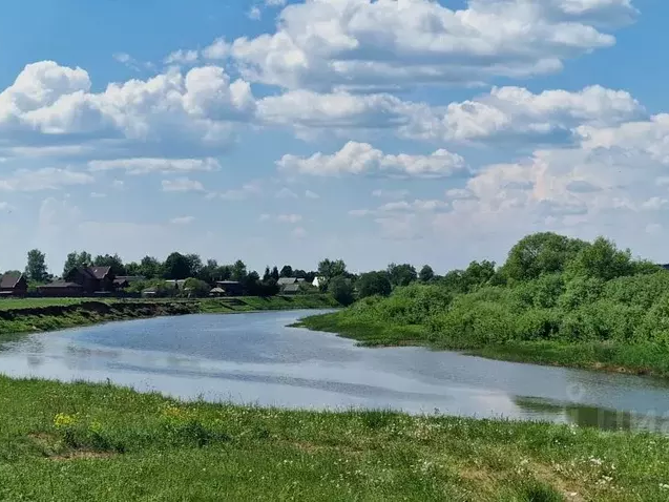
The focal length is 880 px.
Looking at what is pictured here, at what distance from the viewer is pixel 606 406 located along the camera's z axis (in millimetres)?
33363

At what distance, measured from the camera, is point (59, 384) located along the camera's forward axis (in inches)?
1205

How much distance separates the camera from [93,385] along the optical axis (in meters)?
31.5

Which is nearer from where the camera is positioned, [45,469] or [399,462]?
[45,469]

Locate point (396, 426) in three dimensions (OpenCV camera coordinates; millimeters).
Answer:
(1563, 4452, 22253)

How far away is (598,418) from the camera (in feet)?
99.3

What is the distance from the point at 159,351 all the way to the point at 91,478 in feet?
150

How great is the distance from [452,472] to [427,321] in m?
58.8

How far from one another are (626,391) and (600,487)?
78.4ft

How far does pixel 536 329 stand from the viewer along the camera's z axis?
5971 centimetres

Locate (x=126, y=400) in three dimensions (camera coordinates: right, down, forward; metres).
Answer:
(-6.22, 4.48, 26.04)

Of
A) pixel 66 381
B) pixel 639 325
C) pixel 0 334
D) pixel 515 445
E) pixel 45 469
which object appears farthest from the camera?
pixel 0 334

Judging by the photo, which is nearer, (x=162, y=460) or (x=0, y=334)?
(x=162, y=460)

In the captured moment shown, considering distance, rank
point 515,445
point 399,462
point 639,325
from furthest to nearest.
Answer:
point 639,325
point 515,445
point 399,462

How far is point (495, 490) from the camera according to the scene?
15.2 m

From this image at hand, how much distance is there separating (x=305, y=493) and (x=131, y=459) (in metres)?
3.76

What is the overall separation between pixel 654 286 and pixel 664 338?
1408cm

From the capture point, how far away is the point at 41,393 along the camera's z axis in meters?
26.5

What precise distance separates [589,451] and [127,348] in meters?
46.5

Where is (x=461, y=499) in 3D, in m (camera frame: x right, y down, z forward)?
(2.06, 4.04, 14.35)

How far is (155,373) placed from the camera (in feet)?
143

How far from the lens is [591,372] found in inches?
1822

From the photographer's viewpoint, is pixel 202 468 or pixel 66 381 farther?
pixel 66 381
